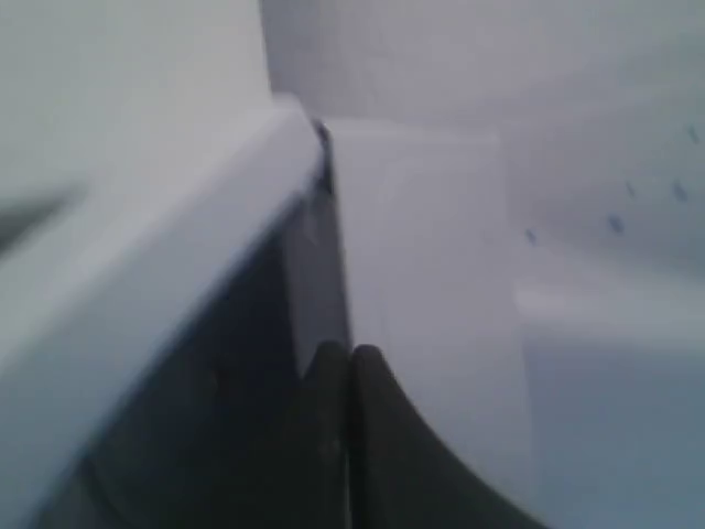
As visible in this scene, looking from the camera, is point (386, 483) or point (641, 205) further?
point (641, 205)

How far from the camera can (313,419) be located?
0.279ft

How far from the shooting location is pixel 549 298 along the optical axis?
1.769ft

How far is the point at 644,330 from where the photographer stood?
50.7cm

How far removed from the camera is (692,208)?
469 millimetres

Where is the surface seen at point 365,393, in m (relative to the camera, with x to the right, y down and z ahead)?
(0.002, 0.026, 0.094)

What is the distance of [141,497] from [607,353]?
1.378ft

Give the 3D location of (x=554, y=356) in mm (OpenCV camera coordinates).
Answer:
(202, 114, 542)

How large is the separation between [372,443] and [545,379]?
514 mm

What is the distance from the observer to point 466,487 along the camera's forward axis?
0.069m

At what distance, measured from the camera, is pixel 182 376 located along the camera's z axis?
0.392m

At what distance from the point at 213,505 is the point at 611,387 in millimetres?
543

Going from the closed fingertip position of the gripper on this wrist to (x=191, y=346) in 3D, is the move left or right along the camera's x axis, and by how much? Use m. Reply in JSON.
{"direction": "left", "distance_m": 0.118}

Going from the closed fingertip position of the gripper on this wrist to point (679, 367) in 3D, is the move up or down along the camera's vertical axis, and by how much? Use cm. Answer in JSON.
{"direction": "down", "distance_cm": 8.2}

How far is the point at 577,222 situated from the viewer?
0.517 metres

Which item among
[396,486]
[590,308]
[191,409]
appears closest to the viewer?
[396,486]

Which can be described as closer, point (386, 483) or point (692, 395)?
point (386, 483)

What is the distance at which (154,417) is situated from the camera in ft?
1.211

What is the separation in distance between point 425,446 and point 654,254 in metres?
0.490

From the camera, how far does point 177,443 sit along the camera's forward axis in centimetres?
38.2

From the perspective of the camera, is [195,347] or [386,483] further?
[195,347]

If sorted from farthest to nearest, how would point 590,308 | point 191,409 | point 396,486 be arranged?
point 590,308 → point 191,409 → point 396,486

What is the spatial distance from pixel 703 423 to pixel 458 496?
0.532 m

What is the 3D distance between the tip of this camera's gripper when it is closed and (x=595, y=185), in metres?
0.451

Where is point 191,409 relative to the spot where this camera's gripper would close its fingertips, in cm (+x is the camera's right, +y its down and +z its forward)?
(-11.5, 8.9, 27.4)

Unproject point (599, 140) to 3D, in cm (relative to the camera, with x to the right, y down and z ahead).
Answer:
(22.0, -8.9, 48.5)

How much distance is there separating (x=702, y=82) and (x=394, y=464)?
471mm
